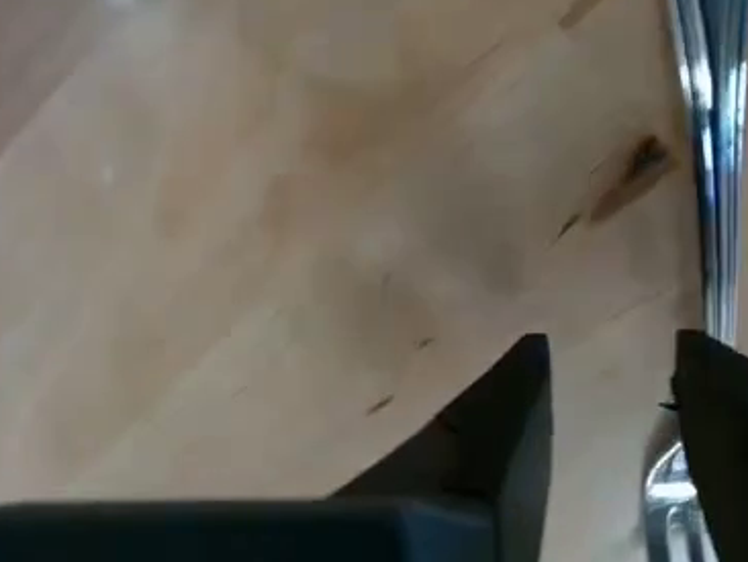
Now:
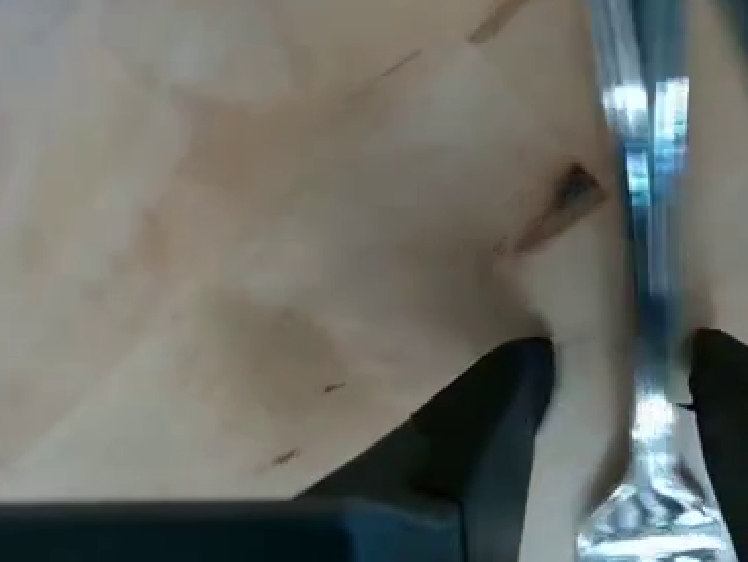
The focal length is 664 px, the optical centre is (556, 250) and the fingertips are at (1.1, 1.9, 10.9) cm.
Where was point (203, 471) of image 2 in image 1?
[311, 419]
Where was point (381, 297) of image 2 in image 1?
[469, 261]
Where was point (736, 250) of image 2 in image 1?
out of view
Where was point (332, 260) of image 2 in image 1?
[426, 228]
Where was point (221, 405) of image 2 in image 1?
[329, 358]
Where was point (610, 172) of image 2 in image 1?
[681, 142]
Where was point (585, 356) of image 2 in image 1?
[654, 310]
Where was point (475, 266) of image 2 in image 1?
[556, 232]
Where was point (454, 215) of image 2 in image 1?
[539, 186]
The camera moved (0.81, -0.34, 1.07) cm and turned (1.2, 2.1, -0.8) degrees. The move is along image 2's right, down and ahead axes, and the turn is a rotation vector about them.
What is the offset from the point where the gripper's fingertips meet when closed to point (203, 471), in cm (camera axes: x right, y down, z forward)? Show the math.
Match in image 1: (311, 419)
Lens distortion: small
Without the rotation = (311, 419) rotated by (-1.2, -2.1, 0.8) degrees = (279, 433)
Parallax in x = 279 - 203 = 76 px
Pixels from centre = 279 - 556 = -277 px
Depth = (focal length × move right - pixels from centre × move ahead) / parallax = (664 × 0.81 - (-277) × 1.07) / 76 = (537.84 - (-296.39)) / 76 = 834.23 / 76 = 11.0 cm
Right of the camera = (x - centre x) × depth / focal length = (203 - 556) × 11.0 / 664 = -5.8 cm
Down from the camera = (y - centre y) × depth / focal length = (471 - 250) × 11.0 / 664 = 3.7 cm
Offset = (right, down, depth) - fingertips = (-5.8, 3.7, 11.0) - (1.1, 1.9, 10.9) = (-6.9, 1.8, 0.1) cm
Would closing now pinch that exact spot? no
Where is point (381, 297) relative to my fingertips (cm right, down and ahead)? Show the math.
Match in image 1: (469, 261)
Lens distortion: small
Without the rotation = (469, 261) rotated by (-1.2, -2.1, 0.8) degrees = (444, 274)
Parallax in x = 444 - 381 = 63 px
Pixels from centre = 444 - 556 = -112 px
Depth = (focal length × move right - pixels from centre × move ahead) / parallax = (664 × 0.81 - (-112) × 1.07) / 63 = (537.84 - (-119.84)) / 63 = 657.68 / 63 = 10.4 cm
Right of the camera = (x - centre x) × depth / focal length = (381 - 556) × 10.4 / 664 = -2.7 cm
Down from the camera = (y - centre y) × depth / focal length = (297 - 250) × 10.4 / 664 = 0.7 cm
Offset = (right, down, depth) - fingertips = (-2.7, 0.7, 10.4) - (1.1, 1.9, 10.9) = (-3.8, -1.2, -0.5) cm
Would closing now pinch that exact spot? maybe
